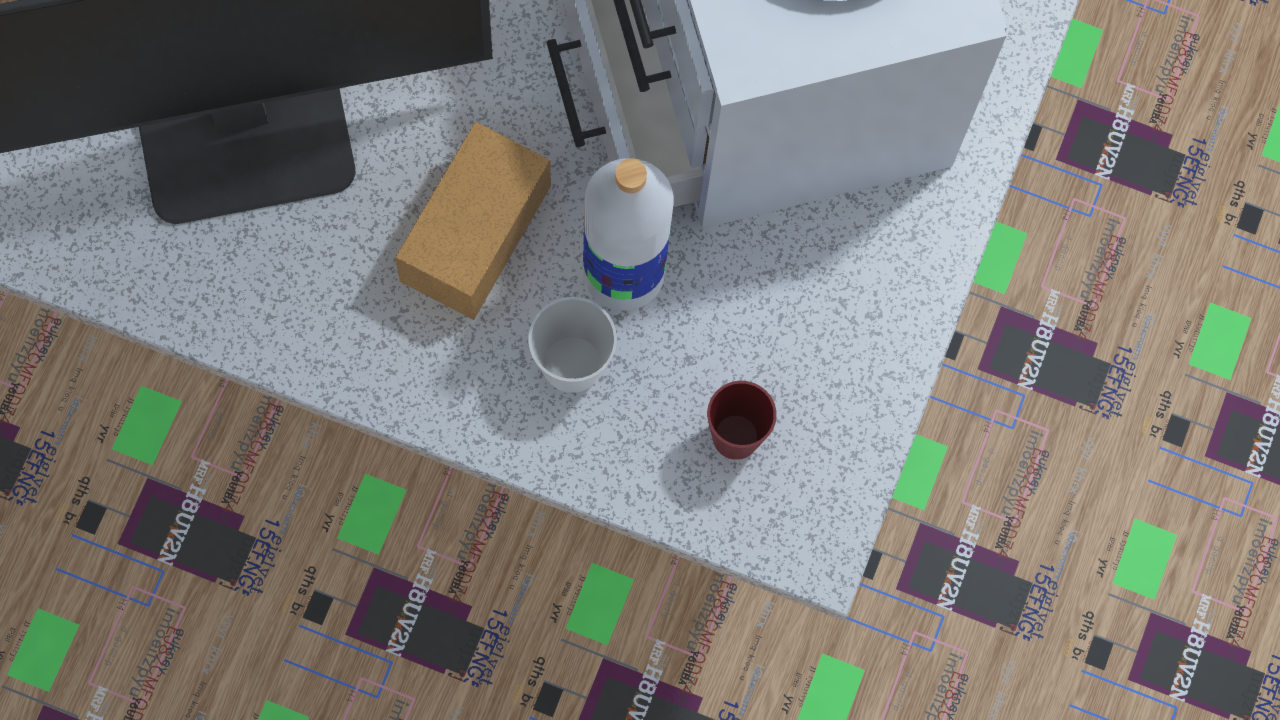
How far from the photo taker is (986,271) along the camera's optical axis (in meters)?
3.762

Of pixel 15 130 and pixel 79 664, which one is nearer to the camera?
pixel 15 130

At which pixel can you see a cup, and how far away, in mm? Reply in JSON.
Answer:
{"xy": [572, 342], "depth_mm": 2826}

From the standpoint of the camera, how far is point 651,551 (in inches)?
143.25

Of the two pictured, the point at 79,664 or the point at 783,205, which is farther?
the point at 79,664

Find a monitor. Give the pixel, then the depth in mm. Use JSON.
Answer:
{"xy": [220, 85], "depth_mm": 2723}

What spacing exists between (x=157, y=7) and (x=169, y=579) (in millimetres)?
1278

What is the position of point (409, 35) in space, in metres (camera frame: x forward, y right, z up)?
(2.706, -0.234, 0.330)

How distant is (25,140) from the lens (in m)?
2.750

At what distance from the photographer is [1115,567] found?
11.979ft

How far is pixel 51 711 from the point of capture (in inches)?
140.00

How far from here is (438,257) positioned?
2762mm

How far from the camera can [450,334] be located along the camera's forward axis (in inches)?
111.36

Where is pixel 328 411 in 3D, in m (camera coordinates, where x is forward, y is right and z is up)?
(2.802, -0.328, -0.054)

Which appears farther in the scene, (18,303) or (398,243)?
(18,303)

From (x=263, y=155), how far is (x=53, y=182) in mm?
227

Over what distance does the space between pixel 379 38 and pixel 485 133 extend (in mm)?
170

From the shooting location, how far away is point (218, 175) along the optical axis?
2859mm

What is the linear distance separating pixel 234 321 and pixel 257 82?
10.35 inches
